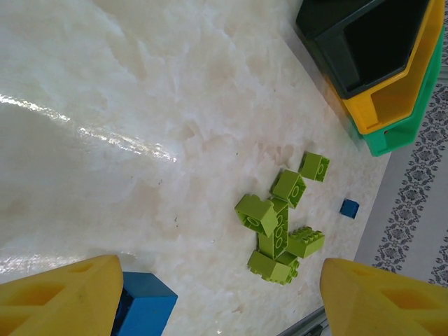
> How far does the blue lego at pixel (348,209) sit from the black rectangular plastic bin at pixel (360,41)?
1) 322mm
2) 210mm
1
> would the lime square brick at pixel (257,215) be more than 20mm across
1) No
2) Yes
2
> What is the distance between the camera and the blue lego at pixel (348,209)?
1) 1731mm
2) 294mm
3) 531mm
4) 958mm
3
